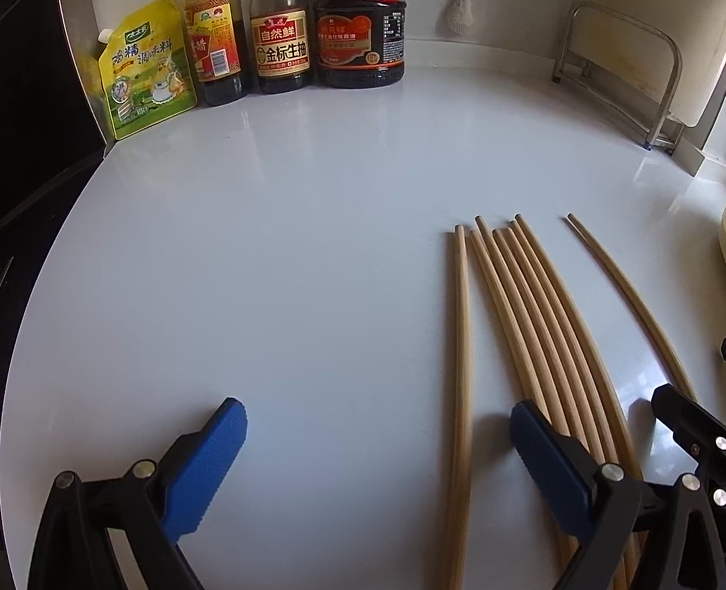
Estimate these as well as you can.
Looking through the camera, the white counter at (273, 246) is about 16.5cm away.
Measured from the camera, the lone chopstick at (459, 379) is 11.7cm away.
The surface at (325, 523) has a depth from the camera of 9.0cm.
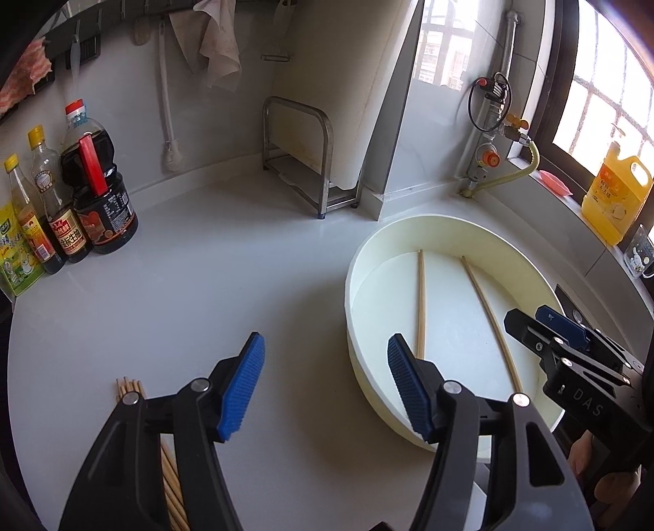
Looking through the camera, the white board at (334, 88) is about 26.6cm away.
Measured from the camera, the surface at (259, 83) is 35.6cm away.
The surface at (452, 219) has a depth from the camera of 29.4cm.
